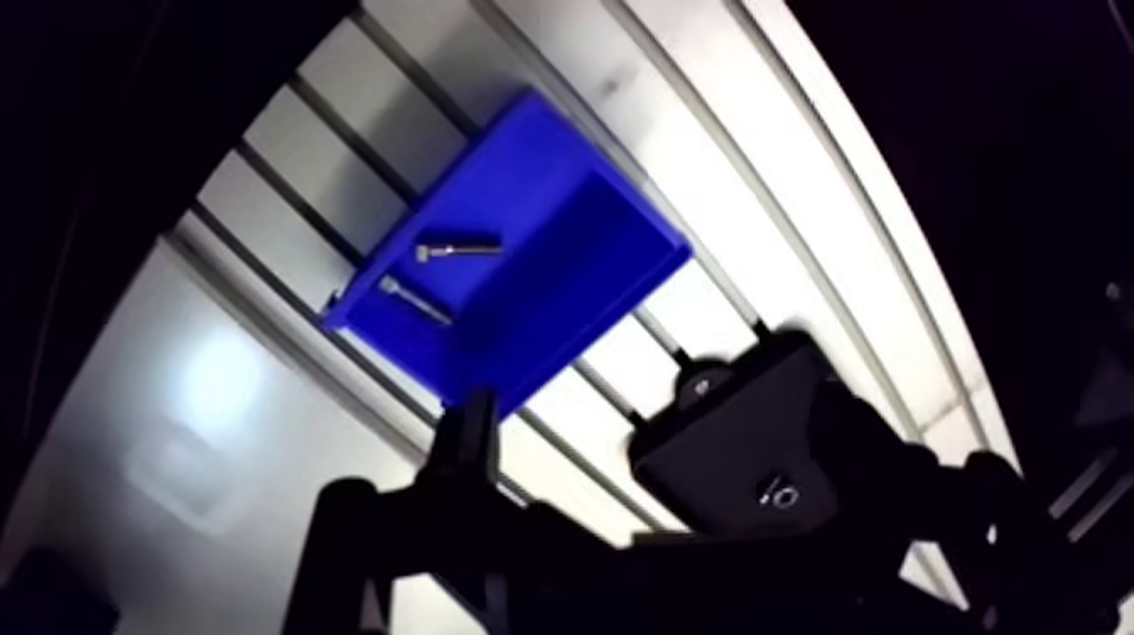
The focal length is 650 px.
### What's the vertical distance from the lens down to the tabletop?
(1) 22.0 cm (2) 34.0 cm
(2)

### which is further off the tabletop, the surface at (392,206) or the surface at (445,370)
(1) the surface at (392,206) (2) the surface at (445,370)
(2)

